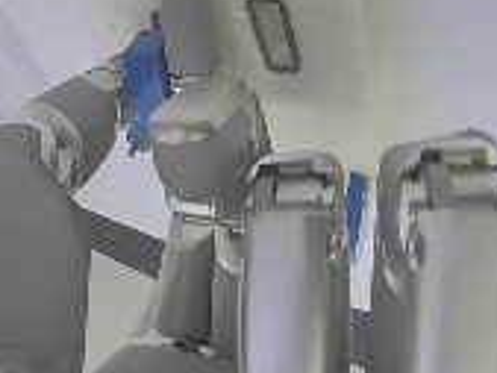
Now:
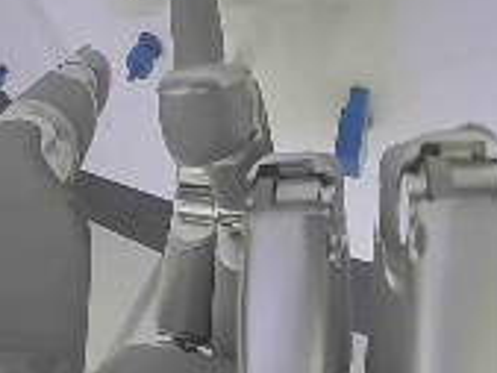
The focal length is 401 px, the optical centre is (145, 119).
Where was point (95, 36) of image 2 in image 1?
hidden
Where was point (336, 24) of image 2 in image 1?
[336, 120]
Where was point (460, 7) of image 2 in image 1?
[460, 112]
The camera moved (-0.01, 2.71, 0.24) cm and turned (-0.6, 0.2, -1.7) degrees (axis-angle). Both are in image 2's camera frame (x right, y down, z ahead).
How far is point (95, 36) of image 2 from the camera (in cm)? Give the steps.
Same point in image 1: hidden, so can't triangulate
Depth by eye ~ 22.1 cm
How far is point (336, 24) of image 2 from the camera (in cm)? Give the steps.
Same point in image 1: (336, 120)
Lens distortion: too large to triangulate
Depth by eye ~ 12.9 cm
